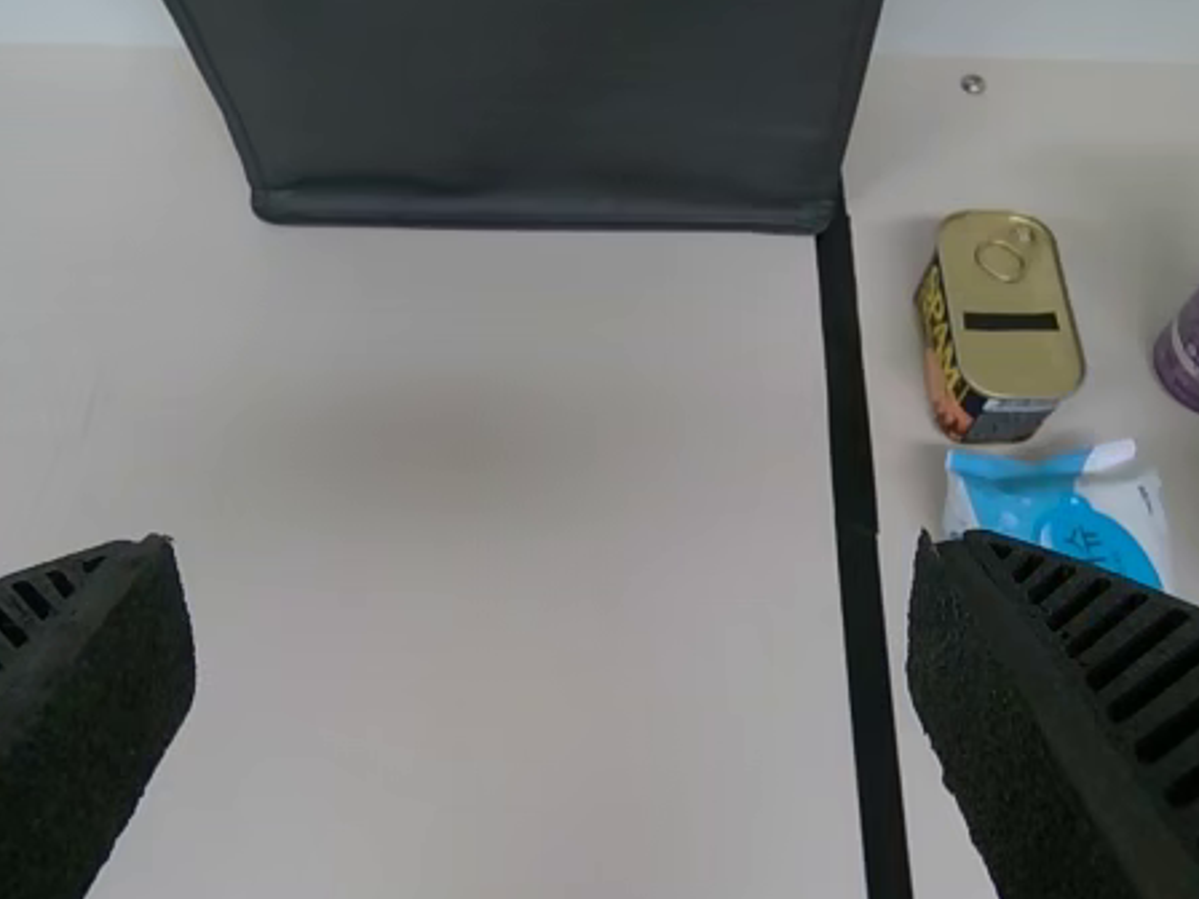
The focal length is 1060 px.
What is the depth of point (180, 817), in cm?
41.7
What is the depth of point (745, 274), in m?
0.531
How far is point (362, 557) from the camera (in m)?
0.465
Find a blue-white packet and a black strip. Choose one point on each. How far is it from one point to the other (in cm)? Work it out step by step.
Blue-white packet: at (1090, 504), depth ≈ 42.2 cm
Black strip: at (841, 322), depth ≈ 52.1 cm
Gap in the image plane ≈ 12.0 cm
Depth gap = 52.1 - 42.2 = 9.9 cm
Straight-line distance = sqrt(gap in the image plane^2 + depth gap^2) = sqrt(12.0^2 + 9.9^2) = 15.6 cm
